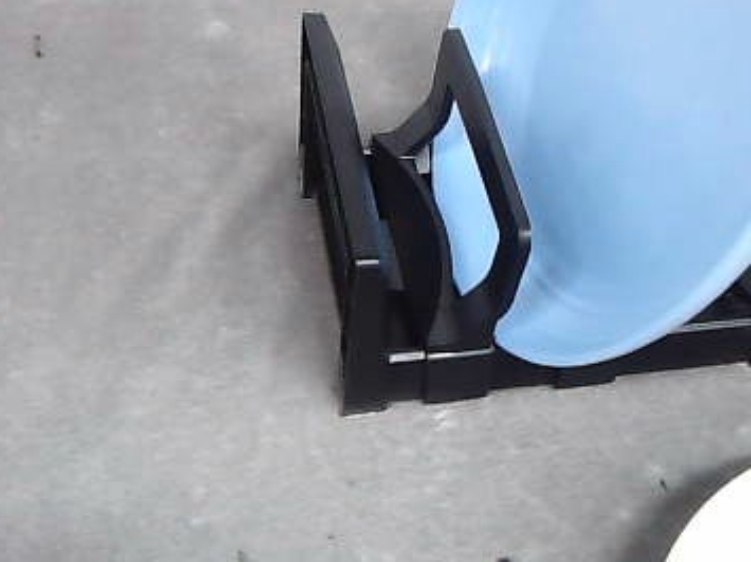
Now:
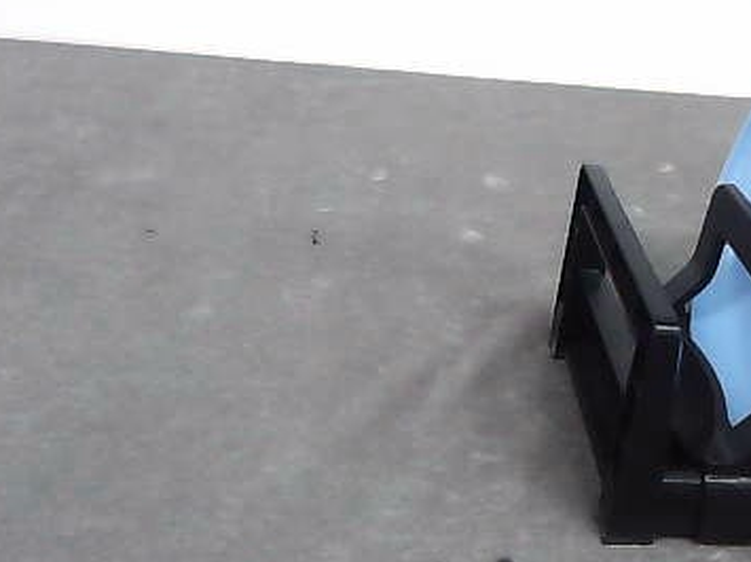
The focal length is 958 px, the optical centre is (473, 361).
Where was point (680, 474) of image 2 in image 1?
[404, 353]
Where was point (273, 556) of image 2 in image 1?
[29, 473]
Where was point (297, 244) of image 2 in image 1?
[18, 59]
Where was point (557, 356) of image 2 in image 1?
[305, 195]
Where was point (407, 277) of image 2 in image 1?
[145, 100]
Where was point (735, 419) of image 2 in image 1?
[459, 282]
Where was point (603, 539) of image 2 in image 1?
[341, 412]
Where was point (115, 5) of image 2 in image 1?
out of view
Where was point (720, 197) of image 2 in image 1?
[449, 43]
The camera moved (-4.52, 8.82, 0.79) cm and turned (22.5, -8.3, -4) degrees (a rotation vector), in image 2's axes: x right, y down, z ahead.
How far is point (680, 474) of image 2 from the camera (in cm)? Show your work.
In image 1: (404, 353)
Lens distortion: small
Corrected for the turn = (404, 353) rotated by (-22.5, 8.3, 4) degrees = (532, 749)
Disparity in y = 749 − 474 = 275 px
Pixels from centre = 749 − 361 = 388 px
Depth = (focal length × move down − pixels from centre × move ahead) ÷ disparity = (958 × 8.82 − 388 × 0.79) ÷ 275 = (8449.56 − 306.52) ÷ 275 = 8143.04 ÷ 275 = 29.6 cm
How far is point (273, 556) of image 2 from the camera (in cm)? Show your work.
In image 1: (29, 473)
Lens distortion: small
Corrected for the turn = (29, 473) rotated by (-22.5, 8.3, 4) degrees = (125, 845)
Disparity in y = 845 − 556 = 289 px
Pixels from centre = 845 − 361 = 484 px
Depth = (focal length × move down − pixels from centre × move ahead) ÷ disparity = (958 × 8.82 − 484 × 0.79) ÷ 289 = (8449.56 − 382.36) ÷ 289 = 8067.2 ÷ 289 = 27.9 cm
